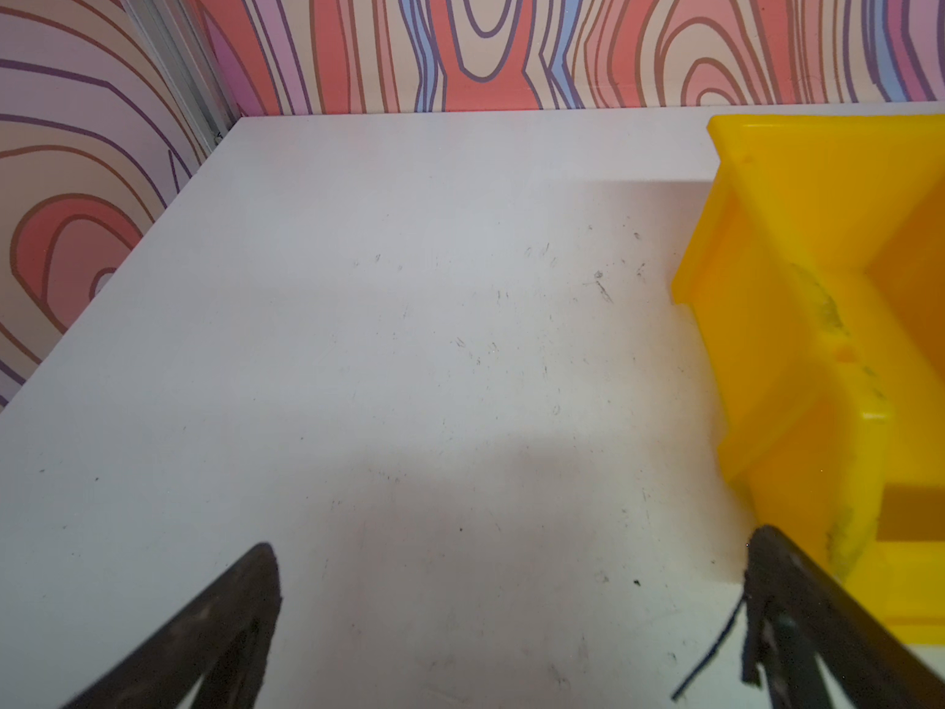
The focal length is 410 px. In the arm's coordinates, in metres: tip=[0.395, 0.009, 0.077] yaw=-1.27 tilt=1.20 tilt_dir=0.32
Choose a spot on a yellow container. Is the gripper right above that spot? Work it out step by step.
Yellow container: at (869, 278)
Spot straight below the gripper: (483, 626)
Gap right in the image ≈ 0.212 m
Gap up in the image ≈ 0.145 m
Image right, in the arm's axes = (cos(yaw), sin(yaw)) = (cos(-1.27), sin(-1.27)) = (0.296, -0.955)
Image up, in the arm's axes = (-sin(yaw), cos(yaw)) = (0.955, 0.296)
Move = gap right · image right + gap up · image up = 0.212 · (0.296, -0.955) + 0.145 · (0.955, 0.296) = (0.201, -0.160) m
Target = tip + move = (0.395, 0.009) + (0.201, -0.160) = (0.596, -0.151) m
Length of the move = √(0.201² + (-0.160)²) = 0.257 m
Lined up (within 0.02 m)? 0.257 ≥ 0.02, so no
